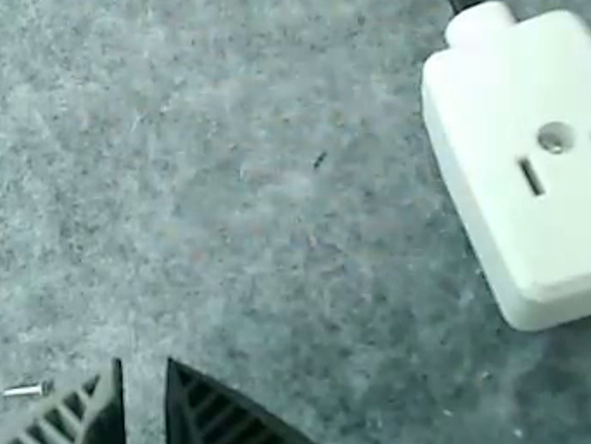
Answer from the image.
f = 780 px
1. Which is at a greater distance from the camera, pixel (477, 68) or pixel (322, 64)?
Pixel (322, 64)
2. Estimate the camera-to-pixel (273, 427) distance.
~108 mm
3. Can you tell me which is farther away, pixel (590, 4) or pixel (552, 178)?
Pixel (590, 4)
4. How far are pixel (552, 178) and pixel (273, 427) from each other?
~59 mm
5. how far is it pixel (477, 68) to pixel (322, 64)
~35 mm
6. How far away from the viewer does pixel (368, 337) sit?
~146 mm
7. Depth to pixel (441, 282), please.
~147 mm
